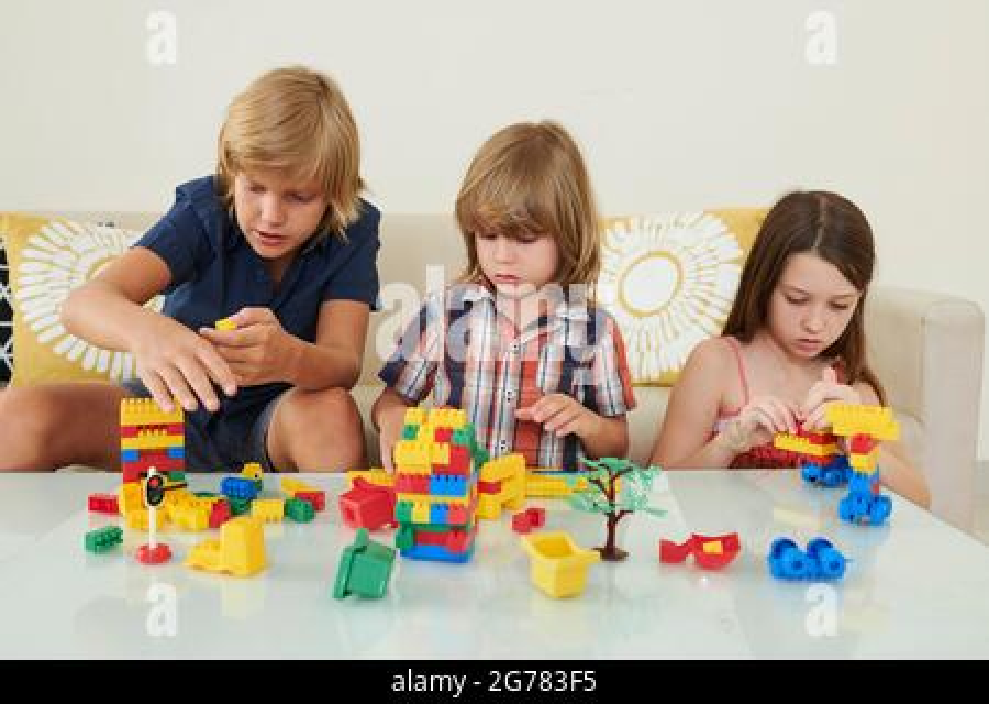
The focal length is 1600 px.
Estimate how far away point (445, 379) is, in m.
2.298
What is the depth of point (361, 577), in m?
1.471
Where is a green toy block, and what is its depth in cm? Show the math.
Position in the image: (363, 568)
Edge pixels: (343, 597), (376, 544)
Size in pixels = sqrt((376 - 343)**2 + (597 - 544)**2) = 62 px
Real size ~ 5.7 cm
Depth = focal length * real size / size in pixels = 1600 * 5.7 / 62 = 147.1 cm
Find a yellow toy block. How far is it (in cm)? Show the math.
Position in the image: (231, 548)
Edge pixels: (185, 564), (262, 537)
Size in pixels = sqrt((262 - 185)**2 + (564 - 537)**2) = 82 px
Real size ~ 7.8 cm
Depth = focal length * real size / size in pixels = 1600 * 7.8 / 82 = 152.2 cm
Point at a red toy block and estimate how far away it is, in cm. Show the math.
Position in the image: (699, 551)
Edge pixels: (660, 553), (739, 548)
Size in pixels = sqrt((739 - 660)**2 + (553 - 548)**2) = 79 px
Real size ~ 7.9 cm
Depth = focal length * real size / size in pixels = 1600 * 7.9 / 79 = 160.0 cm
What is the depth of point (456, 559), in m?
1.588
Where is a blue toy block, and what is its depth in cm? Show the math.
Position in the image: (805, 562)
Edge pixels: (768, 557), (847, 562)
Size in pixels = sqrt((847 - 768)**2 + (562 - 557)**2) = 79 px
Real size ~ 7.6 cm
Depth = focal length * real size / size in pixels = 1600 * 7.6 / 79 = 153.9 cm
